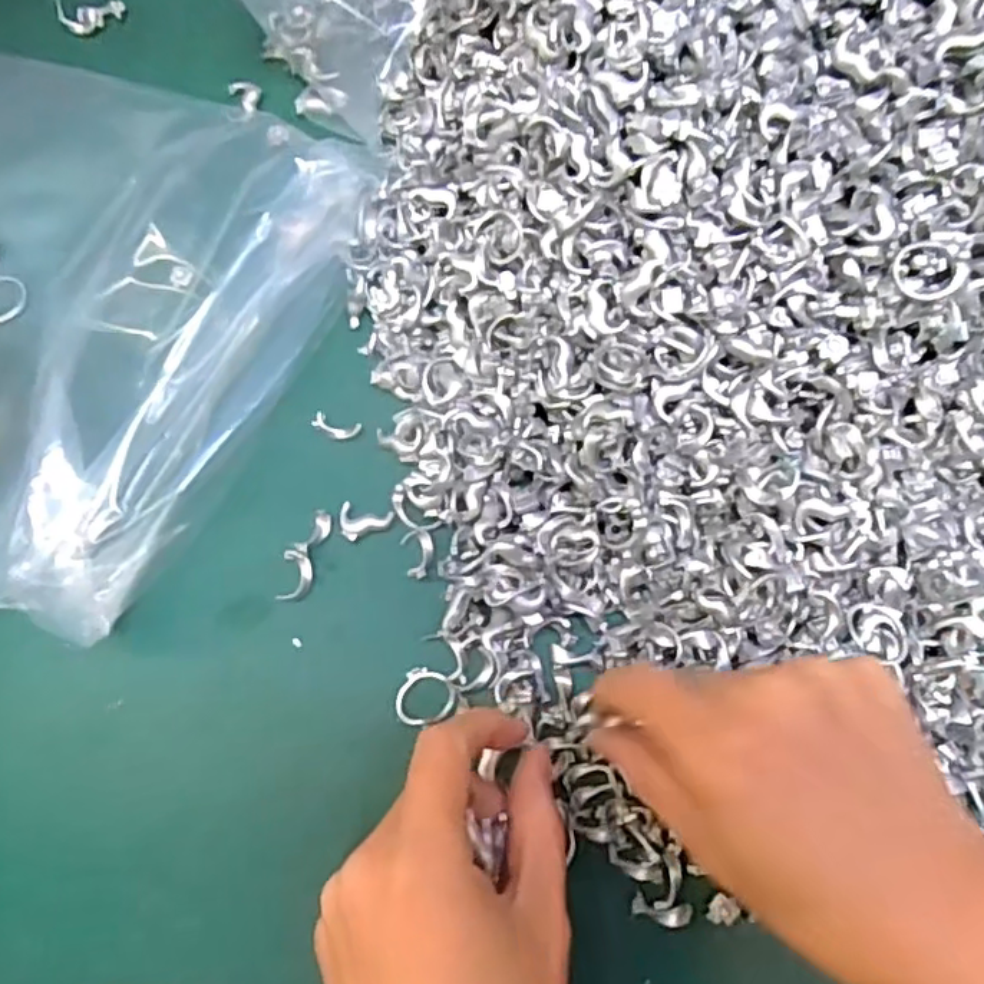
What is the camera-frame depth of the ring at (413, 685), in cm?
29.4
